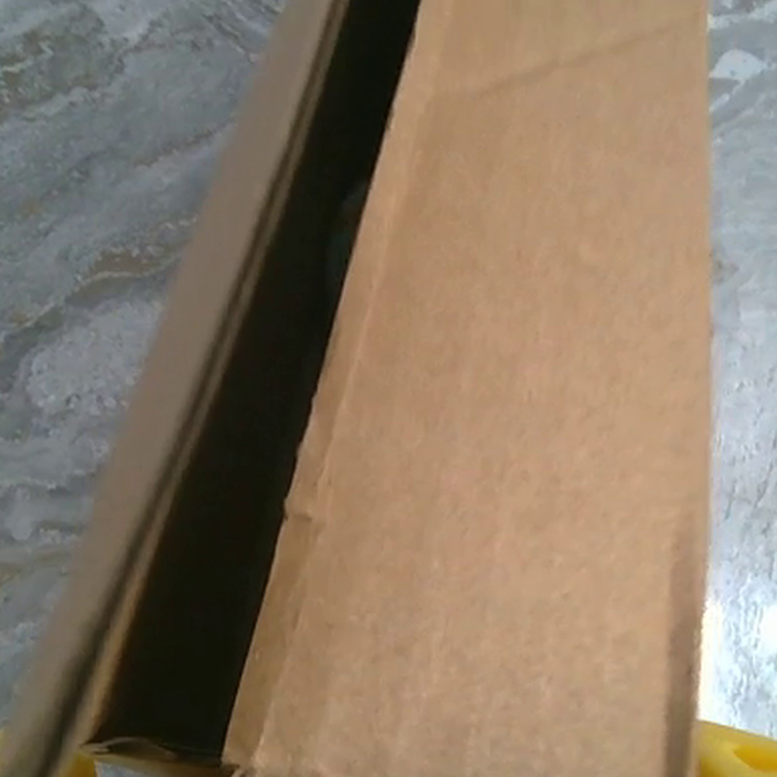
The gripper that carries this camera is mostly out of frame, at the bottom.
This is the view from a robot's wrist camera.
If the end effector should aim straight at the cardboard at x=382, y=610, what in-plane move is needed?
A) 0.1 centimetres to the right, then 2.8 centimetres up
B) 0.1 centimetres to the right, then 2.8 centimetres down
A)
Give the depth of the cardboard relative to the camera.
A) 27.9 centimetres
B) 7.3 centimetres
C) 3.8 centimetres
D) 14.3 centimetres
B)
